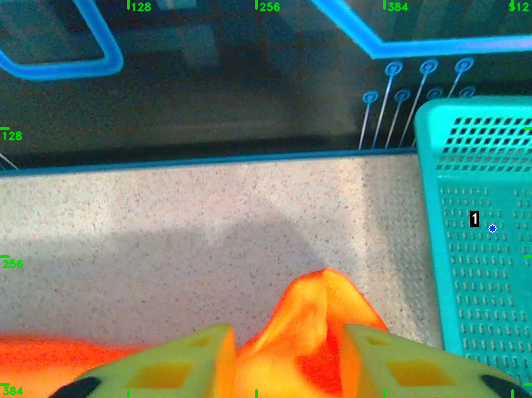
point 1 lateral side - right
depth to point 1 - 0.40 m
